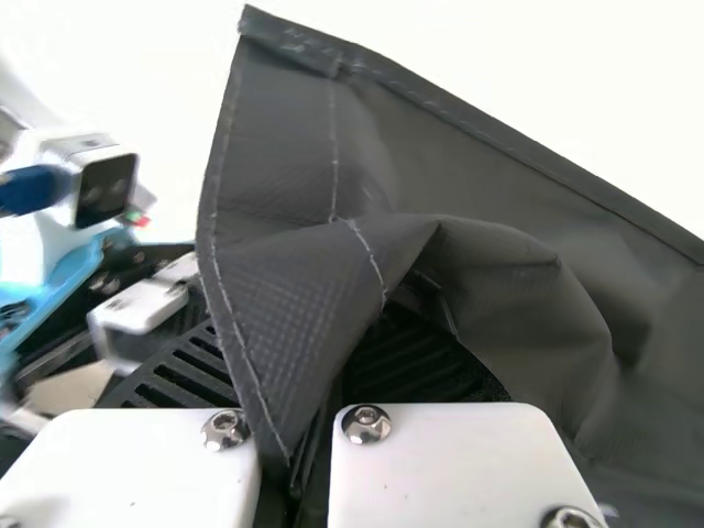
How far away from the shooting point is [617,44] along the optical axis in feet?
1.303

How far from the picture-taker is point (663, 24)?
36.9cm
